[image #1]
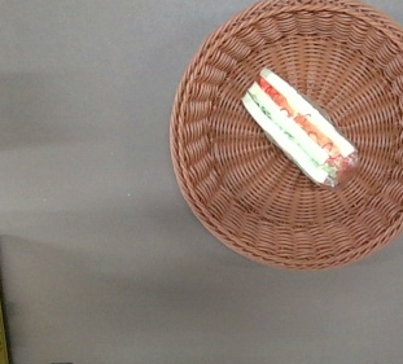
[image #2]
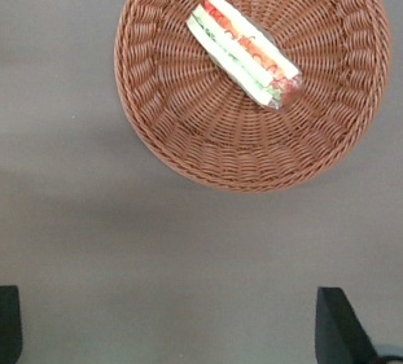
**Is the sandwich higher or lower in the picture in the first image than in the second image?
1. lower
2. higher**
1

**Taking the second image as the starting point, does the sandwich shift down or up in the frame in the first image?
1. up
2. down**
2

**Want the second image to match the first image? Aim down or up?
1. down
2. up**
2

